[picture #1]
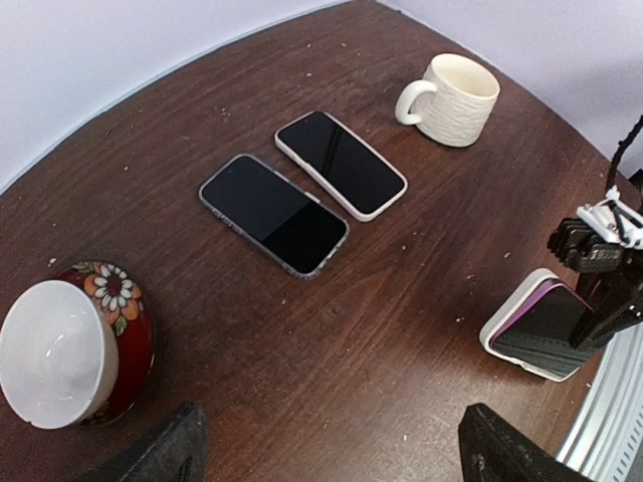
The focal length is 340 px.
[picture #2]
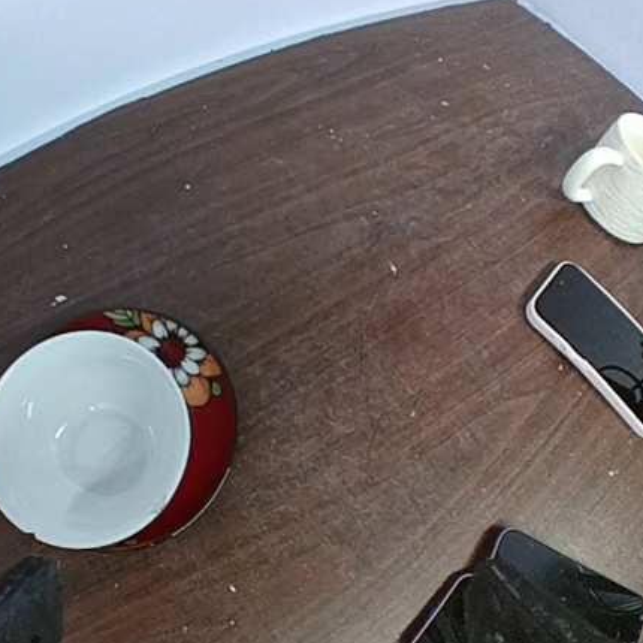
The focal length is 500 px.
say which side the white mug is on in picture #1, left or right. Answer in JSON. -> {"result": "right"}
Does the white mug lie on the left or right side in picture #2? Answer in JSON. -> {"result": "right"}
